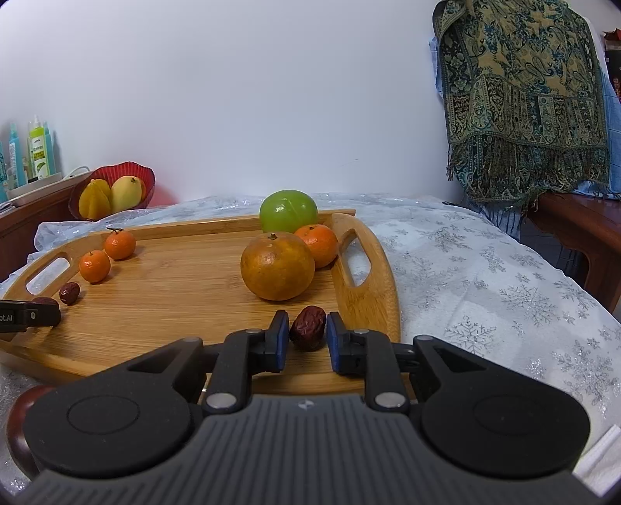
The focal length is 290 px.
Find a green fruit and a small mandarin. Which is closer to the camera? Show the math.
Green fruit: at (288, 211), depth: about 26.6 cm
Small mandarin: at (319, 243), depth: about 23.8 cm
Comparison: 23.8 < 26.6
Closer: small mandarin
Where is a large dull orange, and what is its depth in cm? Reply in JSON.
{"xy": [277, 265], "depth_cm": 19.0}
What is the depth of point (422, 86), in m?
0.578
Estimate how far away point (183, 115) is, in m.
0.613
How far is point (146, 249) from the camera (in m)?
0.314
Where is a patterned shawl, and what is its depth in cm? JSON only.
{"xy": [520, 96], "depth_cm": 46.9}
